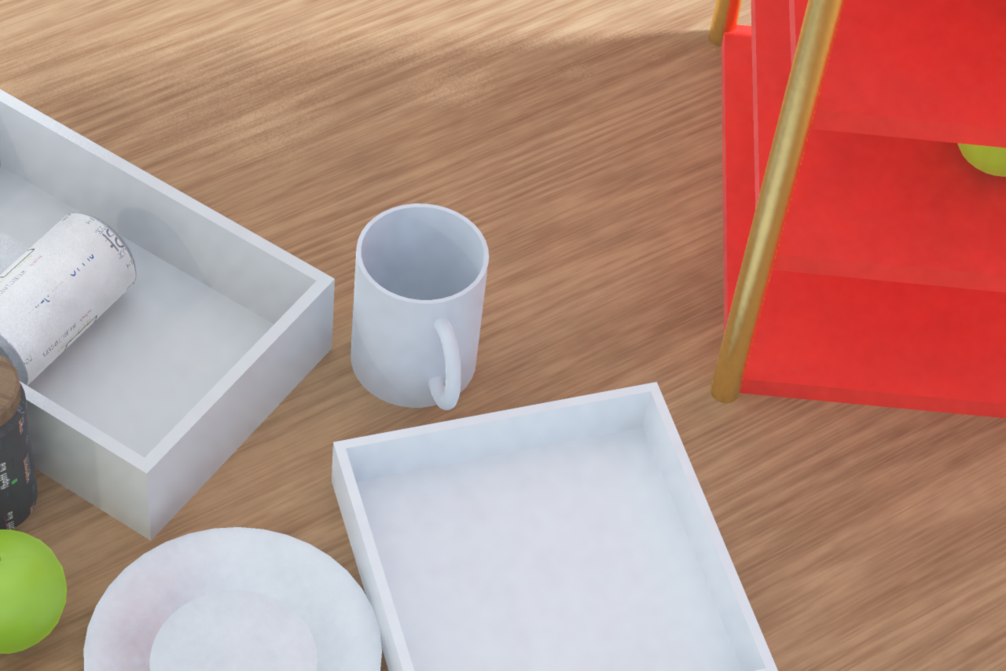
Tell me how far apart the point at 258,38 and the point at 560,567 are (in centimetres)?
53.2

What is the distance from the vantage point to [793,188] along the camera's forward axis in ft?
4.701

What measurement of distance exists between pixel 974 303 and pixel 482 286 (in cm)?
38.0

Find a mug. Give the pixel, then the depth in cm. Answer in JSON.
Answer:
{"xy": [416, 332], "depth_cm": 150.9}

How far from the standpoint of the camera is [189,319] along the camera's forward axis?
160.1 cm

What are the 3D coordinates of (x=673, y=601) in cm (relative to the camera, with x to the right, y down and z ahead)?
(11.0, 17.3, 148.7)

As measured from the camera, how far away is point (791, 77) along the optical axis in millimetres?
1363

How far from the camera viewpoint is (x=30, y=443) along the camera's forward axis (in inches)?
56.94

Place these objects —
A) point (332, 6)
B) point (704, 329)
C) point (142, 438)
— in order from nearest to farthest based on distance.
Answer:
point (142, 438) → point (704, 329) → point (332, 6)

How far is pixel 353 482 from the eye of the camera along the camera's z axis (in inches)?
58.10

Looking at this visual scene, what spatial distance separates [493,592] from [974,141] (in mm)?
417

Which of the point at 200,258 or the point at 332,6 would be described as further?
the point at 332,6

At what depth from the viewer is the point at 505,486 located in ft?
5.030

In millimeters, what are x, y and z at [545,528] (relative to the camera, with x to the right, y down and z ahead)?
(28, 128, 1515)

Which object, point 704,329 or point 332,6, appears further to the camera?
point 332,6

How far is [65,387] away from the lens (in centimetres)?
155.4

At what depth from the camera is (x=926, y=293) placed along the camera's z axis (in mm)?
1657

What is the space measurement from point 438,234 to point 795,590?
33.8 cm
